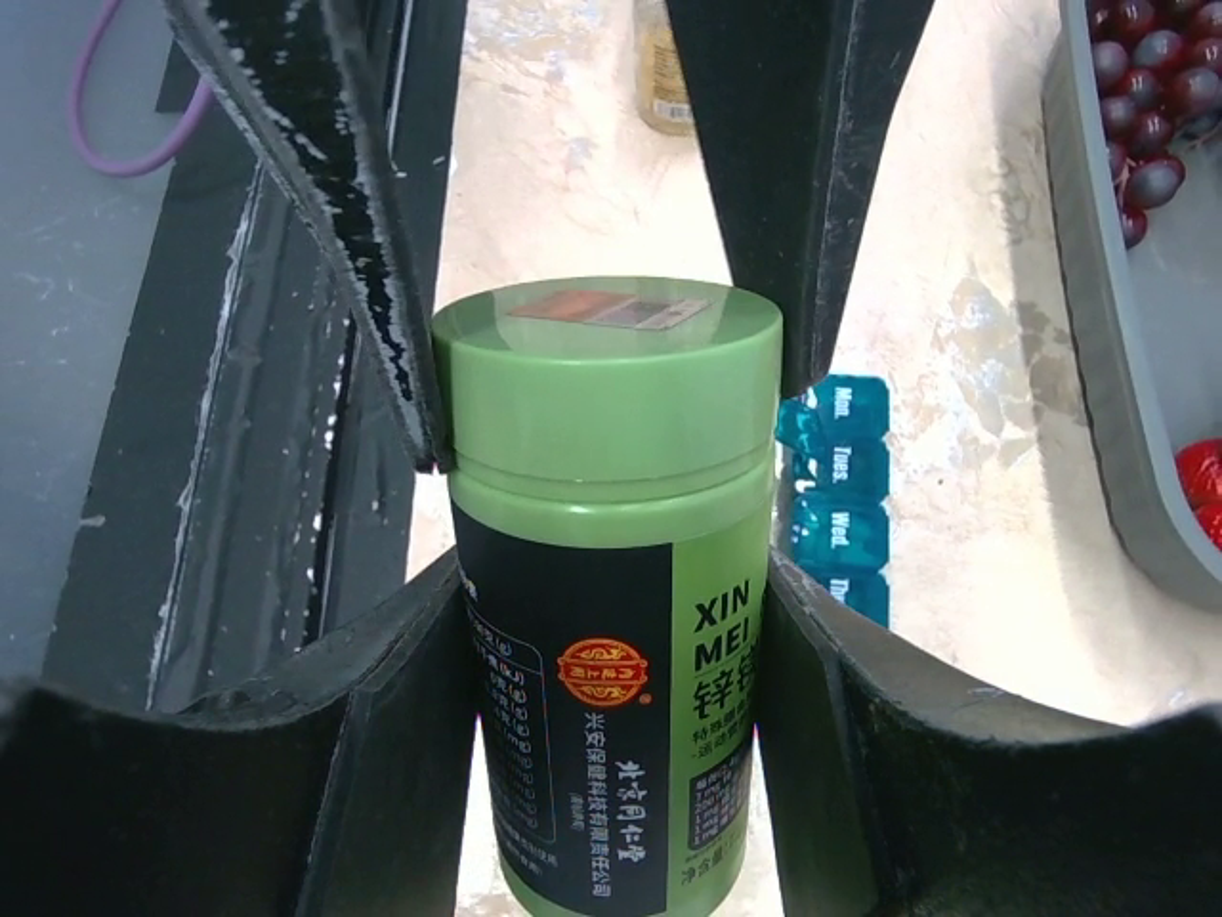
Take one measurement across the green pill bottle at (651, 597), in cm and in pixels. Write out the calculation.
True size ≈ 4.4 cm
Edges: (466, 597), (760, 597)
Size in the image = 760 − 466 = 294 px
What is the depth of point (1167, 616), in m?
0.31
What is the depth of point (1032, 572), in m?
0.32
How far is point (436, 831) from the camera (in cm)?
10.3
